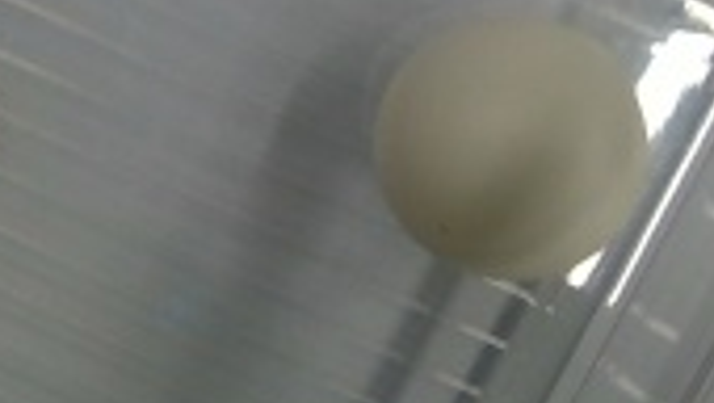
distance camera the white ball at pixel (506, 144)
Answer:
165 mm
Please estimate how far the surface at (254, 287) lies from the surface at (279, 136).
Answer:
31 mm
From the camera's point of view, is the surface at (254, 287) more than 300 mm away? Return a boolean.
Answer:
false
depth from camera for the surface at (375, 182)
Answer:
178 mm
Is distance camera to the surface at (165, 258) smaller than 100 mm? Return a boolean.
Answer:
false
